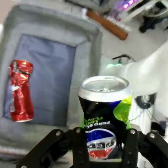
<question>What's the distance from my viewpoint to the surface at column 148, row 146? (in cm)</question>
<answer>8.7 cm.</answer>
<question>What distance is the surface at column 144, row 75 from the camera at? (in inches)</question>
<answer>9.9 in.</answer>
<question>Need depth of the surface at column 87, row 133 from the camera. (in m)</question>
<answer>0.104 m.</answer>
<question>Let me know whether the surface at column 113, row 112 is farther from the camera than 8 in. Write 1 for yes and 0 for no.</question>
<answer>0</answer>
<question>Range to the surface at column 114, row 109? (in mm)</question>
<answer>98 mm.</answer>
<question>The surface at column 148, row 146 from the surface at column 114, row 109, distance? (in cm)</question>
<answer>4.4 cm.</answer>
